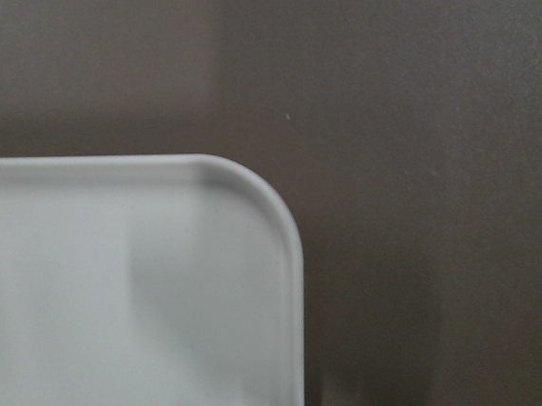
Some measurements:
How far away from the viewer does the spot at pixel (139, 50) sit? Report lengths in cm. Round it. 21 cm
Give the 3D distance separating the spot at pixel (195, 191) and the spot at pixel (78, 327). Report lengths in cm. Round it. 8 cm
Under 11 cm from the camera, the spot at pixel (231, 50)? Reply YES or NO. NO
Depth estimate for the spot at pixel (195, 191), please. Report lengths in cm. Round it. 19 cm
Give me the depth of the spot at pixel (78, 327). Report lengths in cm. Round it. 19 cm
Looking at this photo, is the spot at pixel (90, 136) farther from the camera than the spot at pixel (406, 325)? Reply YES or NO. YES
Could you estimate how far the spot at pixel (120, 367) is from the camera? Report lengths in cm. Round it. 19 cm
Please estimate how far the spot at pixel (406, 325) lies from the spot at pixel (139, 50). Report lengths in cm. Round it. 17 cm
